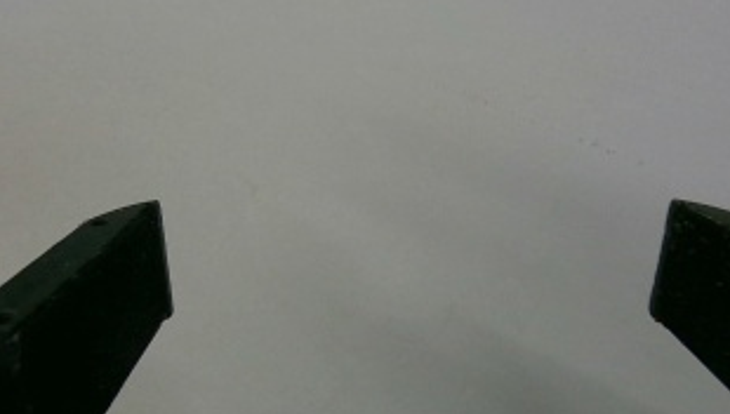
<question>Estimate the camera's range to the surface at <319, 163>. I need it in centimetres. Round it. Digits only.</question>
<answer>18</answer>
<question>Estimate the camera's range to the surface at <592, 45>. I need it in centimetres. Round it. Digits only.</question>
<answer>21</answer>
<question>Estimate the camera's range to the surface at <344, 92>. I need it in centimetres. Round it. Digits only.</question>
<answer>20</answer>
<question>Estimate the camera's range to the surface at <300, 344>. I need it in centimetres. Round it. Digits only.</question>
<answer>14</answer>
